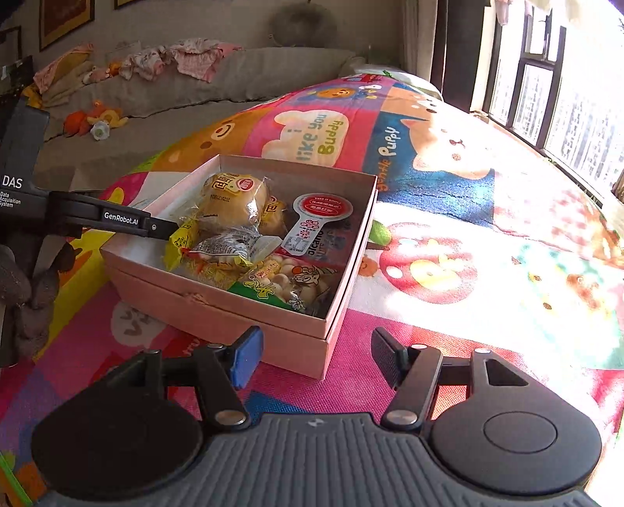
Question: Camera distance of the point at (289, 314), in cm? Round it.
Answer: 15 centimeters.

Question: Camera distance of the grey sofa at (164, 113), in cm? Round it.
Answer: 117 centimeters.

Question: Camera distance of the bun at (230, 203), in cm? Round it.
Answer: 26 centimeters.

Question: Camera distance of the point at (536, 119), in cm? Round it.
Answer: 208 centimeters.

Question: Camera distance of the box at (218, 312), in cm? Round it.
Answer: 17 centimeters.

